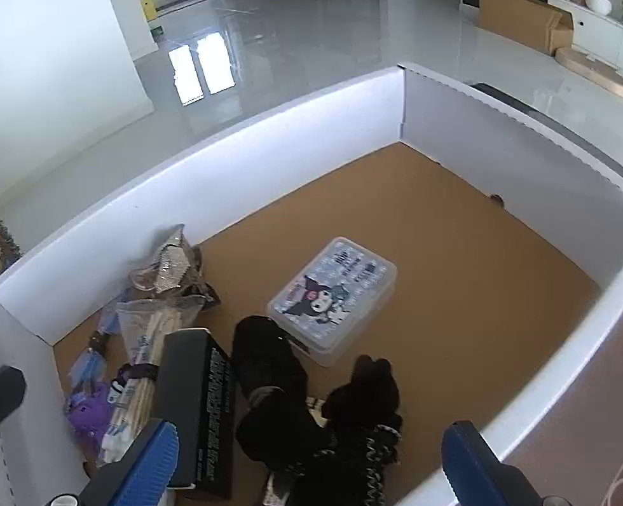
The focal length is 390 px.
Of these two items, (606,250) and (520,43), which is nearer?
(606,250)

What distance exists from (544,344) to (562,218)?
0.124m

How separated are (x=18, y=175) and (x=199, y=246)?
2.024 m

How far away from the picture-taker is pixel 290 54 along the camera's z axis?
2.314 meters

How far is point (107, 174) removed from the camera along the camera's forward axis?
168.0 cm

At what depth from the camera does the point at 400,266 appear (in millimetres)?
314

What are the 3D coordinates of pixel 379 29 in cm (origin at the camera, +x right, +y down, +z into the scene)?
(48.7, -165.8, 251.5)

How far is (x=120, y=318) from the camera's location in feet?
0.980

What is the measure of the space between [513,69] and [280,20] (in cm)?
196.2

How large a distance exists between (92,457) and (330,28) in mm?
3053

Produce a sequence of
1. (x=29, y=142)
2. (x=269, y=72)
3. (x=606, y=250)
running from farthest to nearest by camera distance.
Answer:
(x=269, y=72) → (x=29, y=142) → (x=606, y=250)

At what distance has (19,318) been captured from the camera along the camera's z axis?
27.5cm

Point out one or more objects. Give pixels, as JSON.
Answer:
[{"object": "box", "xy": [186, 157]}]

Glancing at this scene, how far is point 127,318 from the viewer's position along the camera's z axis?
0.969 feet

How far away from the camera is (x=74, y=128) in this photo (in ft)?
5.763

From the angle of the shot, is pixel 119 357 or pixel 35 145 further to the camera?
pixel 35 145

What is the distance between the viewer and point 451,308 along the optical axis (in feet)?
0.930

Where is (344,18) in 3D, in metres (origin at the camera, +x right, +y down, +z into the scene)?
(0.265, -1.925, 2.777)
